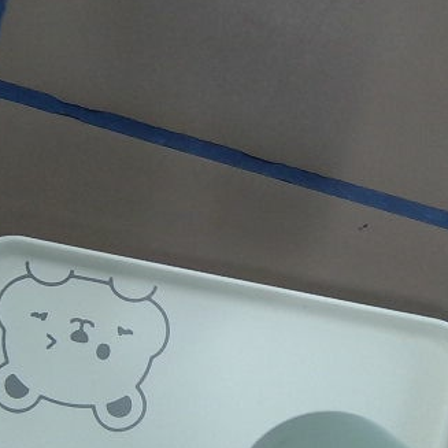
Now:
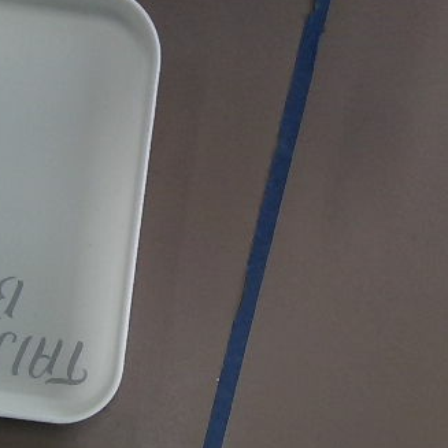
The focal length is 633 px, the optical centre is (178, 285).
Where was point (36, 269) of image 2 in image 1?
out of view
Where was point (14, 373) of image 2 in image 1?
out of view
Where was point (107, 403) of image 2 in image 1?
out of view
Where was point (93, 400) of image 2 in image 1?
out of view
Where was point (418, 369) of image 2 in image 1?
out of view
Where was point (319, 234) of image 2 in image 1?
out of view
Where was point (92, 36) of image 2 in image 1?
[415, 350]
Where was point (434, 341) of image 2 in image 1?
out of view
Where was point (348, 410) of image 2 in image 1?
out of view
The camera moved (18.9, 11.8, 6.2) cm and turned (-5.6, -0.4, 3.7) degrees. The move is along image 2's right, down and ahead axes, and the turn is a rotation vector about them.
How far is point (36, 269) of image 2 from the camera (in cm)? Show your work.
Match in image 1: out of view, so can't triangulate
Depth ≈ 33.8 cm
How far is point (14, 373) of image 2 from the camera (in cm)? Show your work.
Match in image 1: out of view, so can't triangulate
Depth ≈ 34.7 cm
